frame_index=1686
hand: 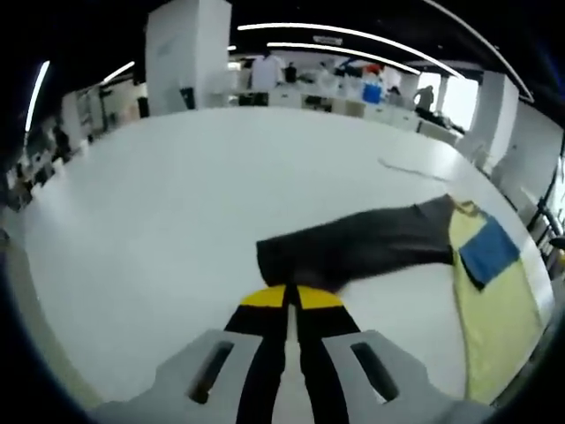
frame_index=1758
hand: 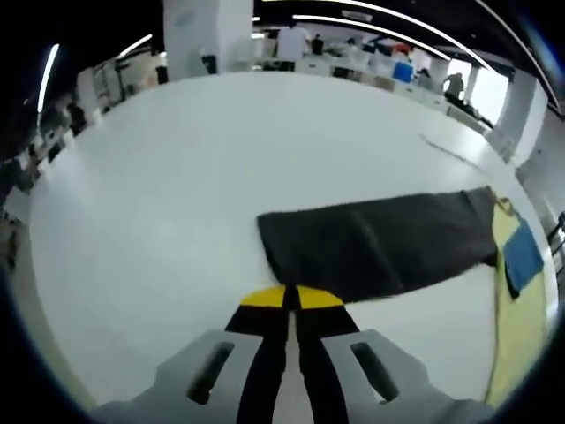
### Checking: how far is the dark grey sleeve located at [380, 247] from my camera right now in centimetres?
About 15.2 cm.

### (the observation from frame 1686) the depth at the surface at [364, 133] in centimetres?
About 64.5 cm.

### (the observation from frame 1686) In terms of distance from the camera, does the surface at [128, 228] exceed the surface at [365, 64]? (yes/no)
No.

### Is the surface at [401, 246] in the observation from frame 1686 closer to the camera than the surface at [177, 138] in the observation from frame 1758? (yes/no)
Yes.

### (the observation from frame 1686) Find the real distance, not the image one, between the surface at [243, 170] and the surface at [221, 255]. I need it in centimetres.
About 20.1 cm.

